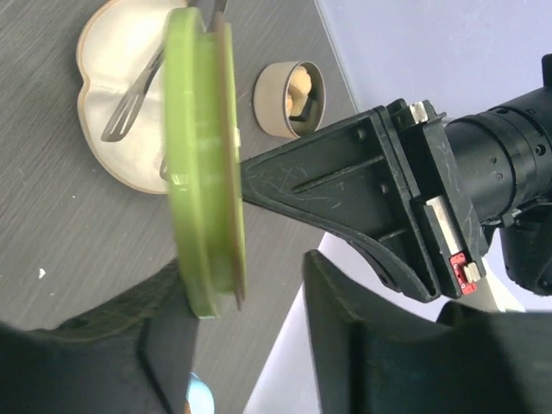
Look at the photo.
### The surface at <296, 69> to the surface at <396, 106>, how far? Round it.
roughly 15 in

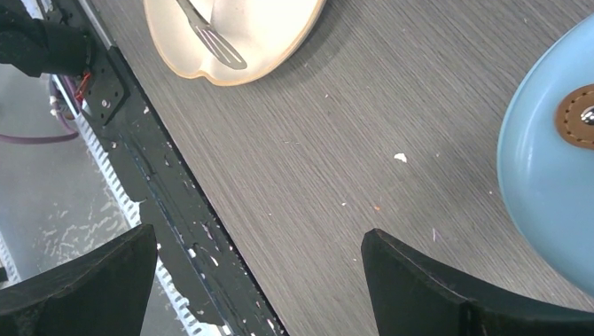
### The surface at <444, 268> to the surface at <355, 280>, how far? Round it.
roughly 10 in

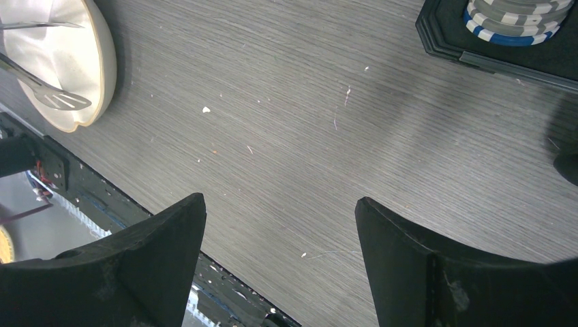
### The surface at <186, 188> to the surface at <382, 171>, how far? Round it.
roughly 10 in

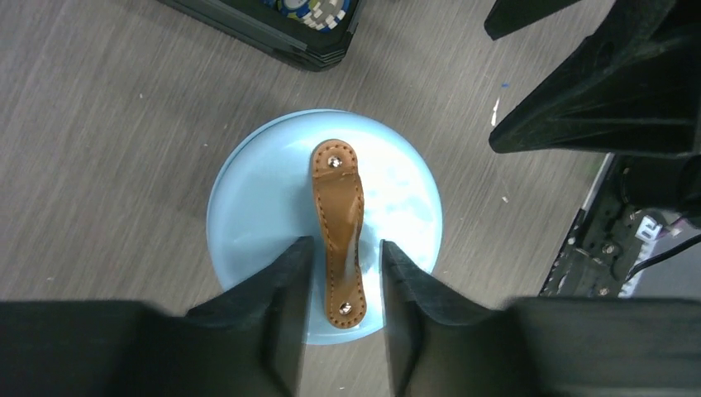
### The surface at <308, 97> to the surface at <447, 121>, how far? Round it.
roughly 5 in

